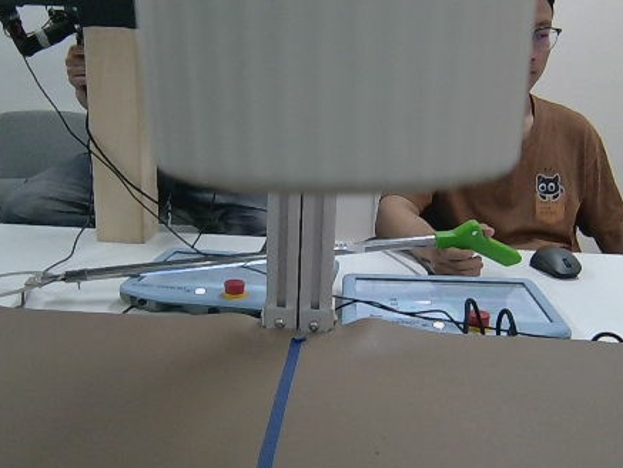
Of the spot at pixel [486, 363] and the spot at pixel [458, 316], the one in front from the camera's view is the spot at pixel [486, 363].
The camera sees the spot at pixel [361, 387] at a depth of 20.9 inches.
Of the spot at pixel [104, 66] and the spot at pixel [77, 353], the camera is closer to the spot at pixel [77, 353].
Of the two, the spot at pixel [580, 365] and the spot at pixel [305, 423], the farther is the spot at pixel [580, 365].
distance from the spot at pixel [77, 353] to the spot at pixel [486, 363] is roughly 14.2 inches
